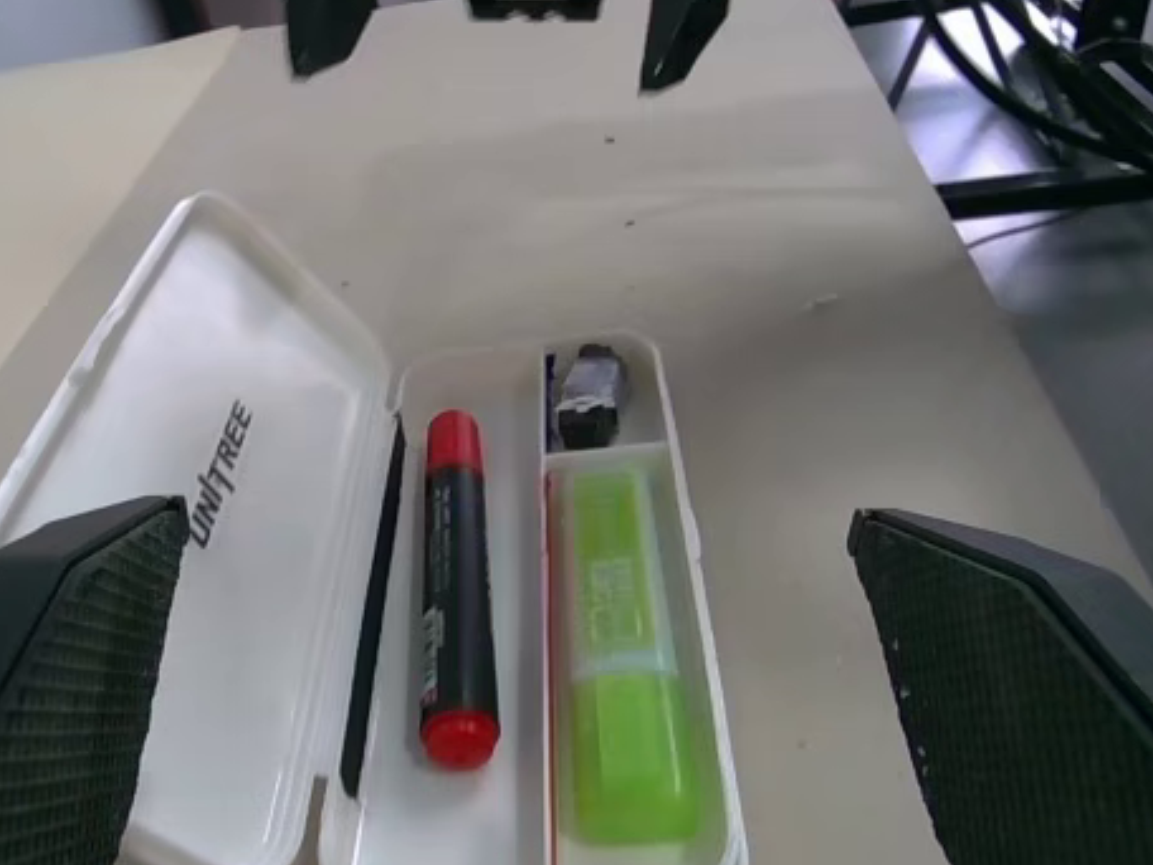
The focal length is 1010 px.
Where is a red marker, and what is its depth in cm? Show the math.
Pixel: (458, 585)
Opposite edges: (423, 590), (489, 590)
Span in the image = 489 − 423 = 66 px
Actual span ≈ 1.6 cm
Distance from the camera = focal length × actual span ÷ span in the image = 1010 × 1.6 ÷ 66 = 24.5 cm
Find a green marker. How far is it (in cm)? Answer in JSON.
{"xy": [628, 658], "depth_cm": 22.1}
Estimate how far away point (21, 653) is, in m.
0.067
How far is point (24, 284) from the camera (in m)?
0.465
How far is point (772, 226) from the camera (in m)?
0.374
